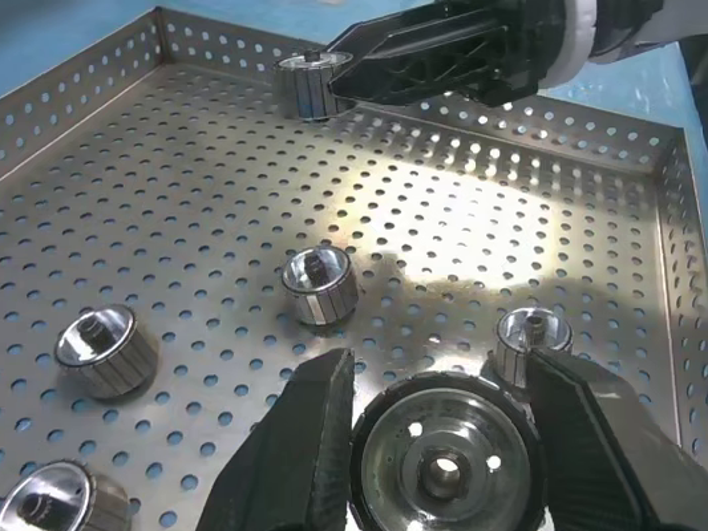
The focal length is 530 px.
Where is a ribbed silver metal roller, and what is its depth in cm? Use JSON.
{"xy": [108, 351], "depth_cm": 20.7}
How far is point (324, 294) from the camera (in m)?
0.245
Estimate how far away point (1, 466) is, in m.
0.198
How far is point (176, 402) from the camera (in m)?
0.221
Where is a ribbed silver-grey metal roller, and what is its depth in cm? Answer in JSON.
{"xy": [524, 329], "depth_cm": 23.3}
